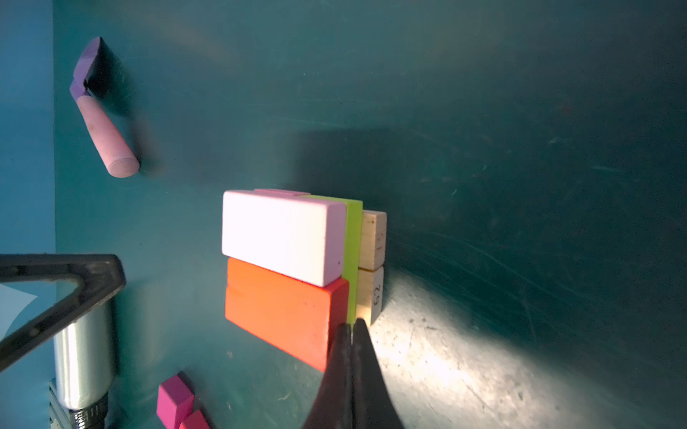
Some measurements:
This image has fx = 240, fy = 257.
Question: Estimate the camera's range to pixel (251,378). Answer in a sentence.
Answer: It's 17.8 centimetres away.

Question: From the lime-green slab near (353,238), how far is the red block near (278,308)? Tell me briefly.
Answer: Close to 4.1 centimetres.

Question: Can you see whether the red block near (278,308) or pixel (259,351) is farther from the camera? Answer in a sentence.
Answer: That would be pixel (259,351).

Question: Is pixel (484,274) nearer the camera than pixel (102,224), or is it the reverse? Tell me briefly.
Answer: Closer: pixel (484,274)

